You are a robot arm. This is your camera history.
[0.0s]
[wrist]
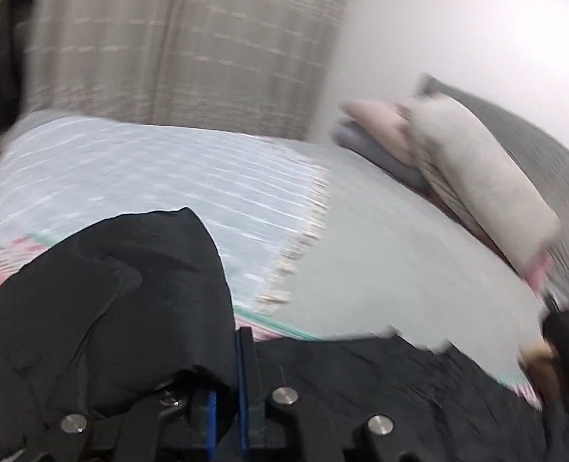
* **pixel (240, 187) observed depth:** 67.9 centimetres
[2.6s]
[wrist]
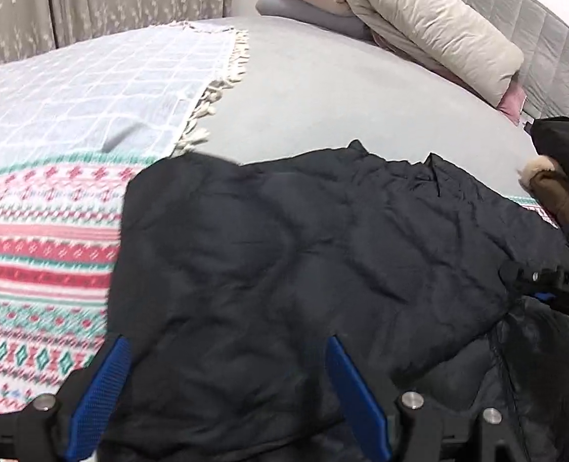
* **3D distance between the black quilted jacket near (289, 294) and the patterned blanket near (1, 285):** 21.1 centimetres
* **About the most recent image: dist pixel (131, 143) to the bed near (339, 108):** 33.0 centimetres
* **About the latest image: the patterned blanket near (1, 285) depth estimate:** 15.9 centimetres
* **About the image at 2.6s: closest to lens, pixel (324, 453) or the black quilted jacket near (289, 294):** pixel (324, 453)
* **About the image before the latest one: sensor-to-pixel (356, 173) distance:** 115.6 centimetres
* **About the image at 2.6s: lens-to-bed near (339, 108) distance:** 48.5 centimetres
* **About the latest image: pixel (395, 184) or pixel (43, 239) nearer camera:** pixel (43, 239)
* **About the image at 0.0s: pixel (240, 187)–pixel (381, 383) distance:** 49.6 centimetres
